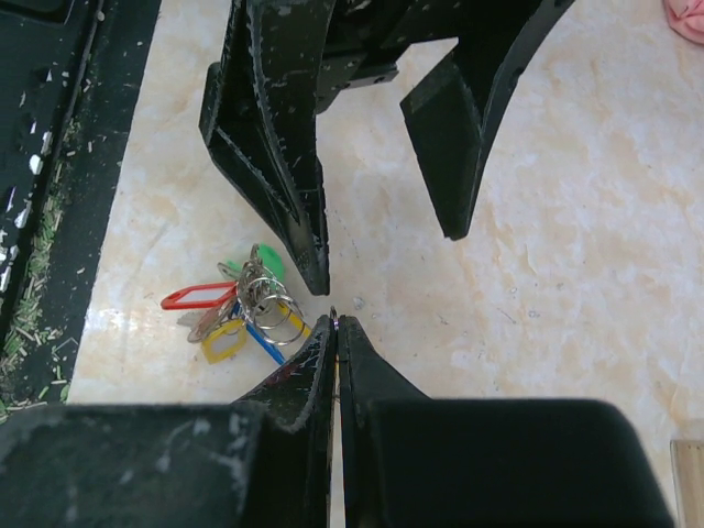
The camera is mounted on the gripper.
Of the two, the spot at <701, 375> and the spot at <83, 429>, the one nearest the camera is the spot at <83, 429>.
The spot at <549, 62> and the spot at <65, 191> differ in depth, and the closer of them is the spot at <65, 191>.
The distance from the camera to the spot at <293, 99> is 0.124 meters.
Checking the spot at <606, 77> against the spot at <51, 296>, the one with less depth is the spot at <51, 296>.
The Euclidean distance from the spot at <83, 429> to the spot at <549, 62> measures 0.480 meters.
